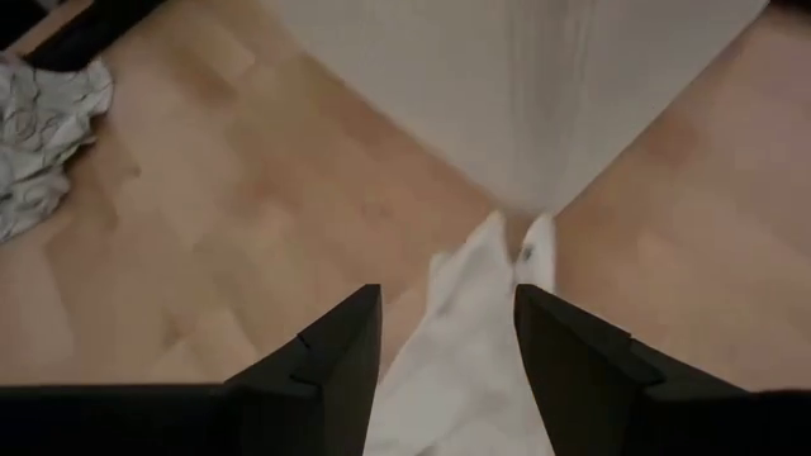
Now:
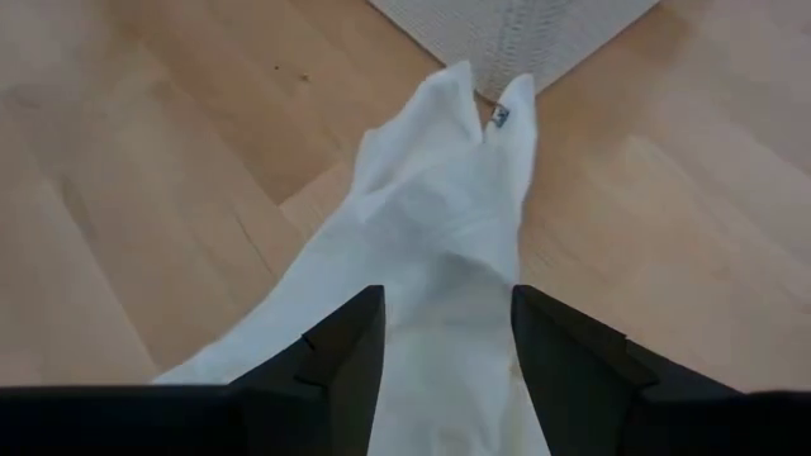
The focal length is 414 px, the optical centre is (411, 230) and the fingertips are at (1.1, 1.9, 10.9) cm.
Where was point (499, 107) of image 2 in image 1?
[524, 247]
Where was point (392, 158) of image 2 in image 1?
[452, 291]
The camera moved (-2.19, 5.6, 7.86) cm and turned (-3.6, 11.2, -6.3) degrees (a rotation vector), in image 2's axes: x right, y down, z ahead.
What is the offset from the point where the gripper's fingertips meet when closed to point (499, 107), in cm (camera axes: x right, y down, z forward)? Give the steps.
In image 1: (524, 247)
Lens distortion: small
Corrected for the turn = (524, 247) rotated by (3.6, -11.2, 6.3) degrees = (439, 228)
Parallax in y = 228 − 107 = 121 px
Pixels from centre = 228 − 230 = -2 px
Depth = (focal length × move down − pixels from centre × move ahead) / parallax = (414 × 5.6 − (-2) × 7.86) / 121 = (2318.4 − (-15.72)) / 121 = 2334.12 / 121 = 19.3 cm
Right of the camera = (x − centre x) × depth / focal length = (499 − 411) × 19.3 / 414 = 4.1 cm
Down from the camera = (y − centre y) × depth / focal length = (107 − 230) × 19.3 / 414 = -5.7 cm
Offset = (right, down, depth) − fingertips = (4.1, -5.7, 19.3) − (1.1, 1.9, 10.9) = (3.0, -7.6, 8.4) cm
If I closed now, would that point be between the fingertips? no
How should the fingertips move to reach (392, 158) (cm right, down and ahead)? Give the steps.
In image 1: (452, 291)
Lens distortion: small
Corrected for the turn = (452, 291) rotated by (3.6, -11.2, 6.3) degrees = (365, 264)
Parallax in y = 264 − 158 = 106 px
Pixels from centre = 264 − 230 = 34 px
Depth = (focal length × move down − pixels from centre × move ahead) / parallax = (414 × 5.6 − 34 × 7.86) / 106 = (2318.4 − 267.24) / 106 = 2051.16 / 106 = 19.4 cm
Right of the camera = (x − centre x) × depth / focal length = (392 − 411) × 19.4 / 414 = -0.9 cm
Down from the camera = (y − centre y) × depth / focal length = (158 − 230) × 19.4 / 414 = -3.4 cm
Offset = (right, down, depth) − fingertips = (-0.9, -3.4, 19.4) − (1.1, 1.9, 10.9) = (-2.0, -5.3, 8.5) cm
If I closed now, would that point be between the fingertips? no
